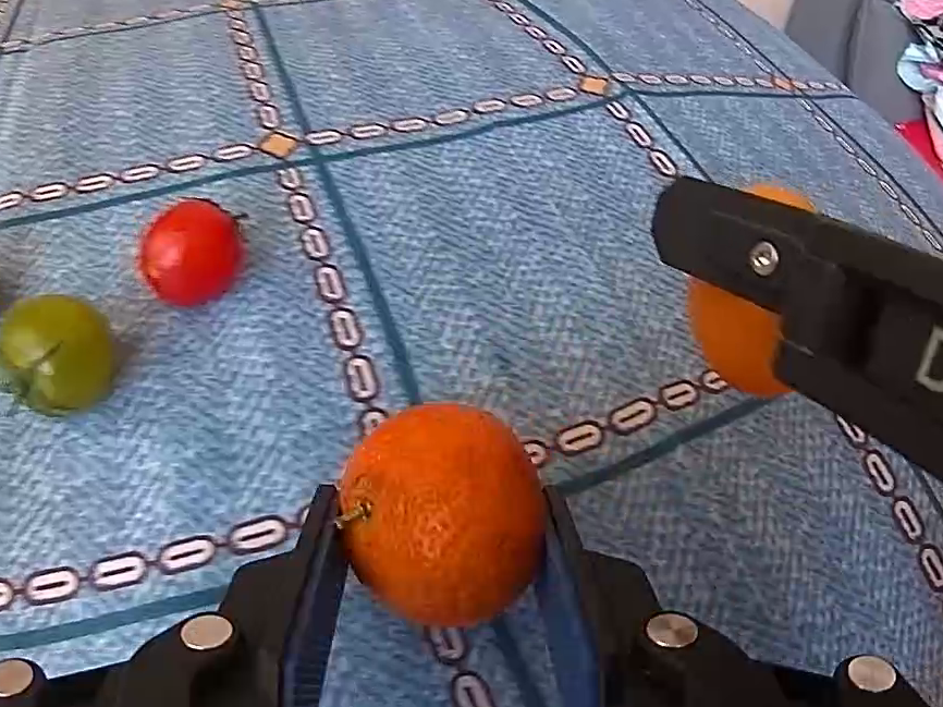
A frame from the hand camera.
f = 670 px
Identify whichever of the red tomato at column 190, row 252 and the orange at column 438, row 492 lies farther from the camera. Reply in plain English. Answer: Between the red tomato at column 190, row 252 and the orange at column 438, row 492, the greater distance from the camera belongs to the red tomato.
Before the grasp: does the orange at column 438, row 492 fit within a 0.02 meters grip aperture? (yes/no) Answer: no
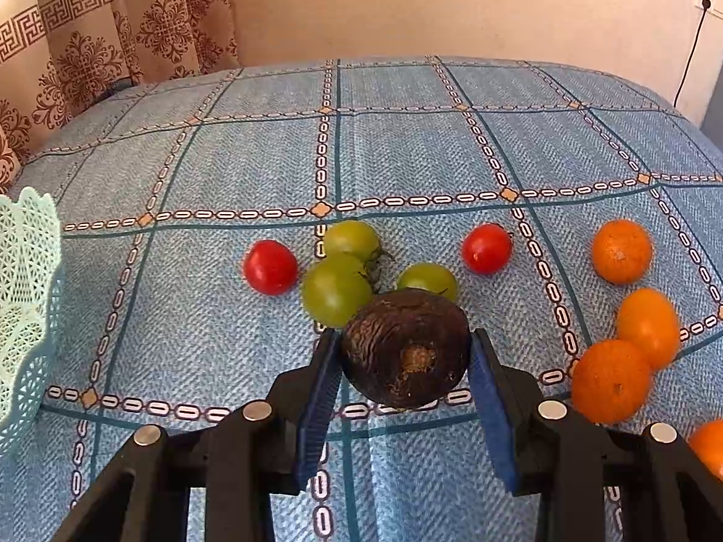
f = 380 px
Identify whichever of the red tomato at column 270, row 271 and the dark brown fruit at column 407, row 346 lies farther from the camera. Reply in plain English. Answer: Between the red tomato at column 270, row 271 and the dark brown fruit at column 407, row 346, the greater distance from the camera belongs to the red tomato.
